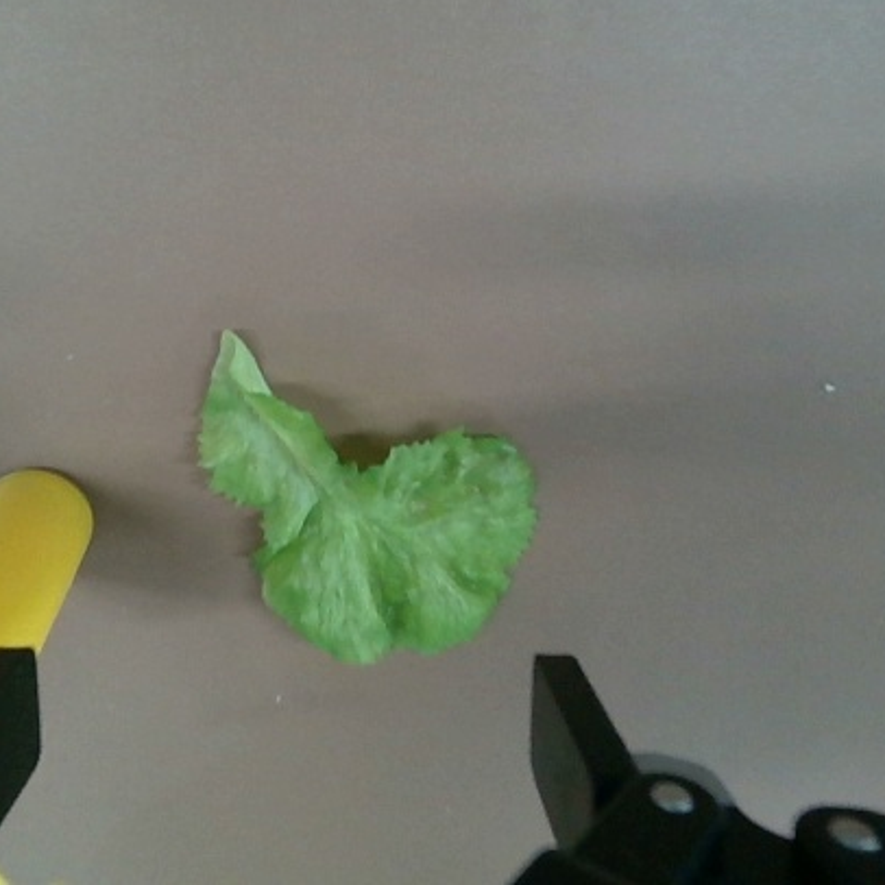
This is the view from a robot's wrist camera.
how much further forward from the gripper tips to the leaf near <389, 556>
19 centimeters.
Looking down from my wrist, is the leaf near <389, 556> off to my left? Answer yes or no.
No.
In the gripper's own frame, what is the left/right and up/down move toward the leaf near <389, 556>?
Right: 3 centimeters and down: 4 centimeters.
